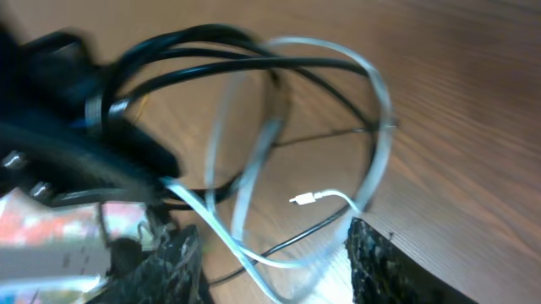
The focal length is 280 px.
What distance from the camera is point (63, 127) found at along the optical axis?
0.371 feet

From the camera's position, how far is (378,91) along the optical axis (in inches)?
14.76

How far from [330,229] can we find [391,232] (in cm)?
8.3

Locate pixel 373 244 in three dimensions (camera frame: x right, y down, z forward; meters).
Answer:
(0.029, 0.026, 0.074)

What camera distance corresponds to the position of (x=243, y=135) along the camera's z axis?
21.66 inches

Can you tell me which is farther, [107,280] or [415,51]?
[107,280]

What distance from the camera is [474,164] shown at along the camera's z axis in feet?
0.934

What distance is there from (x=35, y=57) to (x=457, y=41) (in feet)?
1.293

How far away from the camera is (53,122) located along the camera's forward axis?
4.42 inches

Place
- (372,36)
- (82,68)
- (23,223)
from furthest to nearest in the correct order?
(23,223) > (372,36) > (82,68)

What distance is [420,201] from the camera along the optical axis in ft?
1.023

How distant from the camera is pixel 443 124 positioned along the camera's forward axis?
0.312 metres

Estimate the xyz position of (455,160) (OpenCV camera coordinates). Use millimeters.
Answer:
(204, 11, 297)

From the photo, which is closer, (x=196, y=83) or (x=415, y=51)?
(x=415, y=51)

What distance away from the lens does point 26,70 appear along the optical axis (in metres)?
0.126

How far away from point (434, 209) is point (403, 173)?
5.2 cm

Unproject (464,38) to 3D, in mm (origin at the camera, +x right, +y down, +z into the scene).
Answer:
(228, -131, 315)

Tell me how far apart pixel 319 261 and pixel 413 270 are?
13.64 inches

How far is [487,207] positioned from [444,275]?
0.083 metres

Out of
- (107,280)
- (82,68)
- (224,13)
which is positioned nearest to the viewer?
(82,68)

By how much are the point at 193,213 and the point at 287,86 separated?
0.350 meters

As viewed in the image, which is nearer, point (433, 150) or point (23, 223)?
point (433, 150)

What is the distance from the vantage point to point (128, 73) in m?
0.122
